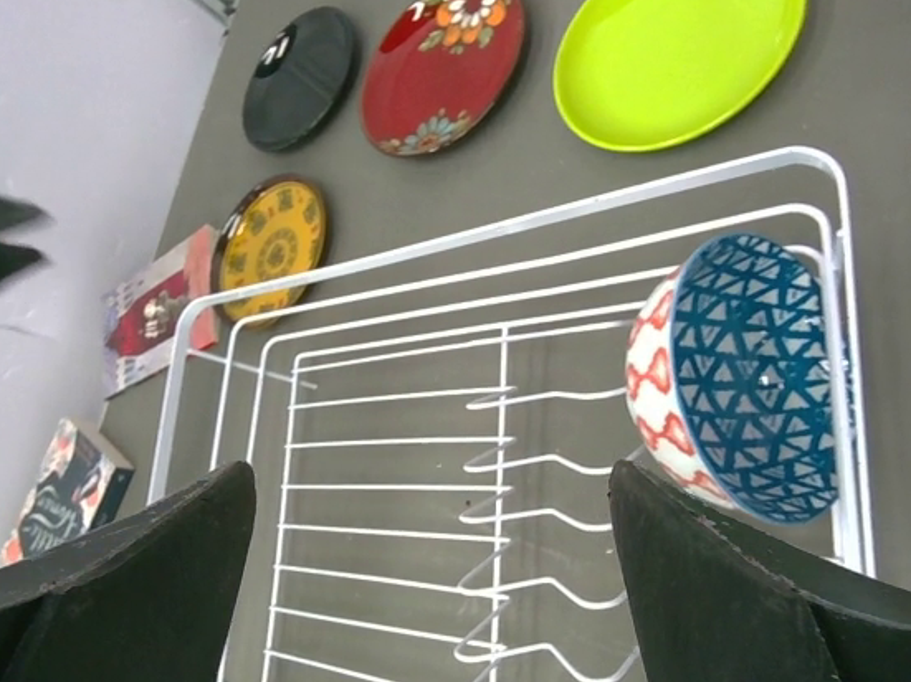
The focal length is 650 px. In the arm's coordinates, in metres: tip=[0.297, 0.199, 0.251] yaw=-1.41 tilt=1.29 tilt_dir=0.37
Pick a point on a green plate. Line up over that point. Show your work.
Green plate: at (658, 63)
Where the gripper would land: (698, 556)
Offset right in the picture ≈ 0.020 m, ignoring height (the point only appears left of the landing spot because of the viewpoint)
Offset up in the picture ≈ 0.299 m
Picture right, in the arm's axes = (cos(yaw), sin(yaw)) = (cos(-1.41), sin(-1.41)) = (0.160, -0.987)
Picture up, in the arm's axes = (-sin(yaw), cos(yaw)) = (0.987, 0.160)
Move = offset right × picture right + offset up × picture up = 0.020 × (0.160, -0.987) + 0.299 × (0.987, 0.160) = (0.298, 0.028) m
Goal = tip + move = (0.297, 0.199) + (0.298, 0.028) = (0.595, 0.227) m
Length of the move = √(0.298² + 0.028²) = 0.299 m
Lined up to begin with (within 0.02 m)? 0.299 ≥ 0.02, so no
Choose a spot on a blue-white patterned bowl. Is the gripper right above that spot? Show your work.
Blue-white patterned bowl: at (729, 369)
Where the gripper would land: (698, 556)
Offset right in the picture ≈ 0.036 m
Offset up in the picture ≈ 0.080 m
Picture right, in the arm's axes = (cos(yaw), sin(yaw)) = (cos(-1.41), sin(-1.41)) = (0.160, -0.987)
Picture up, in the arm's axes = (-sin(yaw), cos(yaw)) = (0.987, 0.160)
Move = offset right × picture right + offset up × picture up = 0.036 × (0.160, -0.987) + 0.080 × (0.987, 0.160) = (0.085, -0.023) m
Goal = tip + move = (0.297, 0.199) + (0.085, -0.023) = (0.382, 0.176) m
Length of the move = √(0.085² + (-0.023)²) = 0.088 m
Lined up (within 0.02 m)? 0.088 ≥ 0.02, so no
